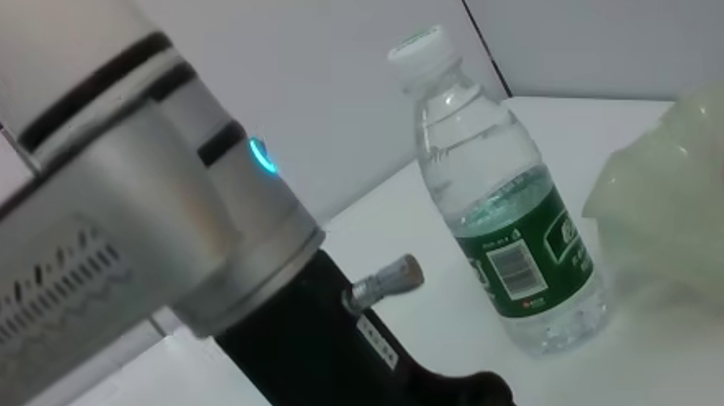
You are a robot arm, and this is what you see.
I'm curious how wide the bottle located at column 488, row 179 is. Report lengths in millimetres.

58 mm

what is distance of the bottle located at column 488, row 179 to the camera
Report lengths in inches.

19.2 in

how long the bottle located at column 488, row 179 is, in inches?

7.0 in

